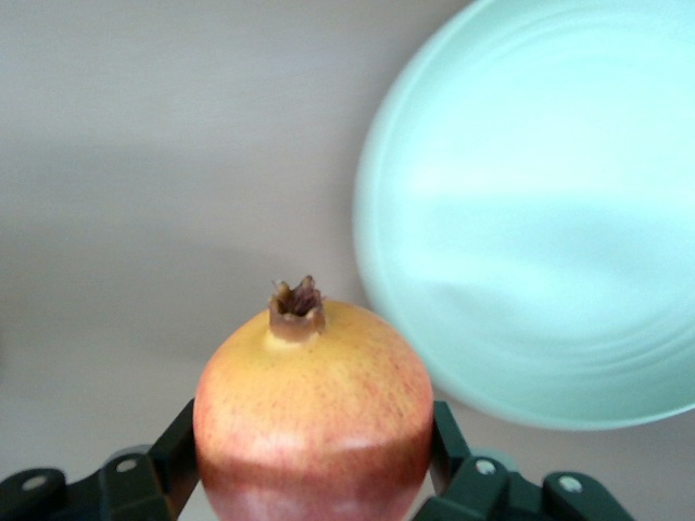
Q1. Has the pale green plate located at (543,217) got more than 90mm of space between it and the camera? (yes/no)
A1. Yes.

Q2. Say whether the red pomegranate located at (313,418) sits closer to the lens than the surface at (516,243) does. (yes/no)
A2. Yes.

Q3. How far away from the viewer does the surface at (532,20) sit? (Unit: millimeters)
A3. Estimated at 193mm.

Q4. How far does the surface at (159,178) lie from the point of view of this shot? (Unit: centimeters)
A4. Close to 24.8cm.

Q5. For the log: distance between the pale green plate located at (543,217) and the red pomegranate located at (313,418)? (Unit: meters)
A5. About 0.174m apart.

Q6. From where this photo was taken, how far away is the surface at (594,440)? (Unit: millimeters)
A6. 250mm from the camera.

